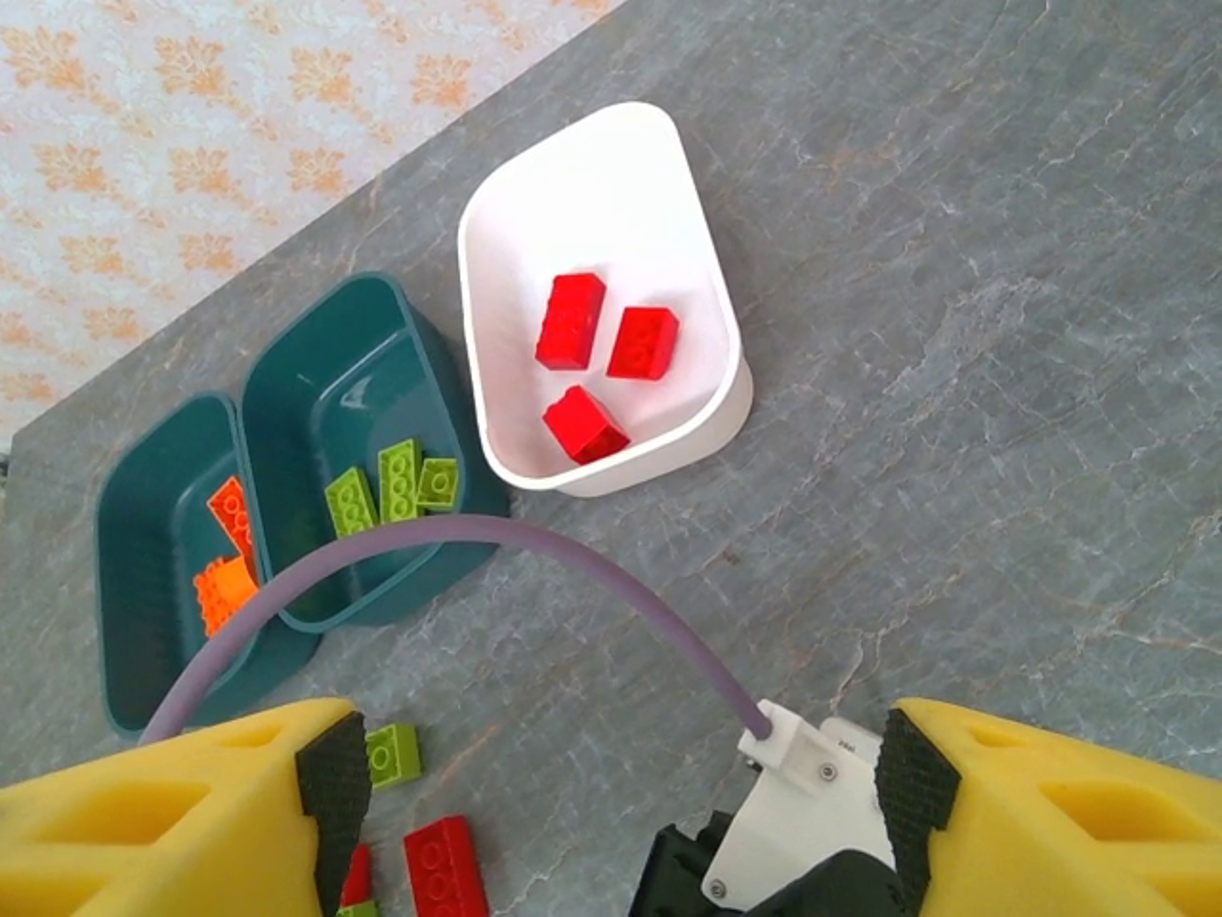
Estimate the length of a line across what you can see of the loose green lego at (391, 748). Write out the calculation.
True size ≈ 3.5 cm
Opposite edges: (387, 725), (399, 783)
Size in pixels = √((399 - 387)² + (783 - 725)²) = 59 px
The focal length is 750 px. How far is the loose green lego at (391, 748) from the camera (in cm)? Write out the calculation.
Distance = focal length × true size / size in pixels = 750 × 3.5 / 59 = 44.5 cm
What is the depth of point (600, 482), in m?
0.423
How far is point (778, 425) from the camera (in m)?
0.430
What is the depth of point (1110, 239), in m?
0.380
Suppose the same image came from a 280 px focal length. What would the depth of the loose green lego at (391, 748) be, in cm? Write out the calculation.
Distance = focal length × true size / size in pixels = 280 × 3.5 / 59 = 16.6 cm
